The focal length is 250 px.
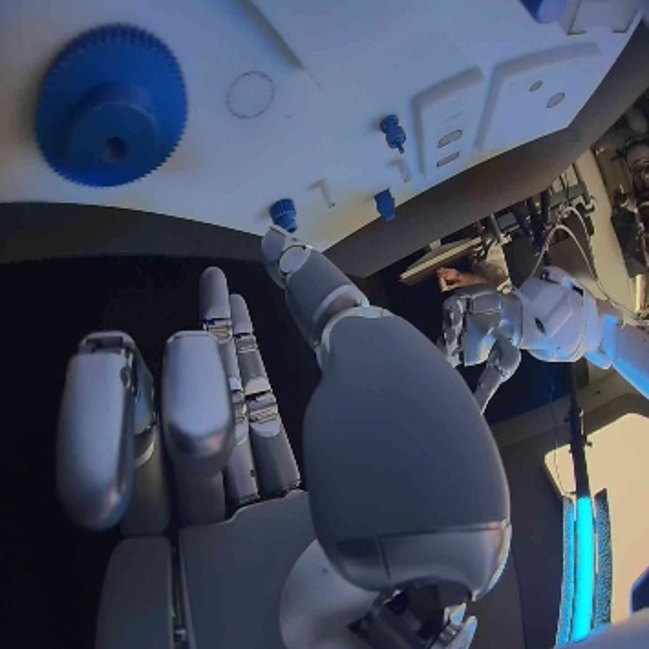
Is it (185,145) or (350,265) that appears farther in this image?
(350,265)

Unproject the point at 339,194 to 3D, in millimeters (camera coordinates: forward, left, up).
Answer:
(228, -15, 101)

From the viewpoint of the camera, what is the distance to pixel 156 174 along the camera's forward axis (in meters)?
0.107

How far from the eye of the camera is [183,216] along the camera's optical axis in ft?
0.495

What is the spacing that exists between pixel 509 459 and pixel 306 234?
8.731ft

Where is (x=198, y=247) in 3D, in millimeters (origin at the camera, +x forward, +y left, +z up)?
(212, 119, 61)

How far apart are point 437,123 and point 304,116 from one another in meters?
0.105

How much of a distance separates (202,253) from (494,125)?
0.968 ft

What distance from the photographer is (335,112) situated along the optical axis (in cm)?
13.1

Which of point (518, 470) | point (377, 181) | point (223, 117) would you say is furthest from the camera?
point (518, 470)

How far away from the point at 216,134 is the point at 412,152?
169 mm

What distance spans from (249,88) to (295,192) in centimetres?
10.1

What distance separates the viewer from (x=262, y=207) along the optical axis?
19.2cm

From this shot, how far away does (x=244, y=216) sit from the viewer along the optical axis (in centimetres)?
19.2

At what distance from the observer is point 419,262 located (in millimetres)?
1635

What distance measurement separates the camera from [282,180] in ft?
0.564

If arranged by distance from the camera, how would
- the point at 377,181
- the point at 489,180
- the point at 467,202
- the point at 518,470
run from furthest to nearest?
the point at 518,470 → the point at 467,202 → the point at 489,180 → the point at 377,181

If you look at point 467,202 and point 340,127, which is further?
point 467,202

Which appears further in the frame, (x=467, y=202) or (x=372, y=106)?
(x=467, y=202)

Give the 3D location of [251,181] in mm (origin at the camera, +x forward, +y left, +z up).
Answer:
(157, 49, 80)

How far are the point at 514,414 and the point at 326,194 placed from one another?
326.5cm

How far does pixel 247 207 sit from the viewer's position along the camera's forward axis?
0.598ft

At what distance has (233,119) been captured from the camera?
0.106 metres
